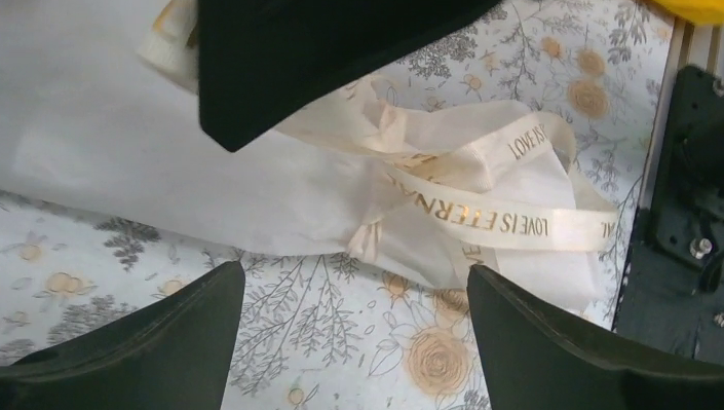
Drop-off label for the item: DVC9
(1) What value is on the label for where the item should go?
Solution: DVC9
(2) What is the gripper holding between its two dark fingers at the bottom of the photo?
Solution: Nothing
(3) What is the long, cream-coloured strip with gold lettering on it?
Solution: It is a ribbon with words printed on it.
(4) The surface at (152, 361) and the spot at (62, 120): which is further from the camera?
Solution: spot at (62, 120)
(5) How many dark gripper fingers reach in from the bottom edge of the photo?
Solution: There are two gripper fingers at the bottom edge.
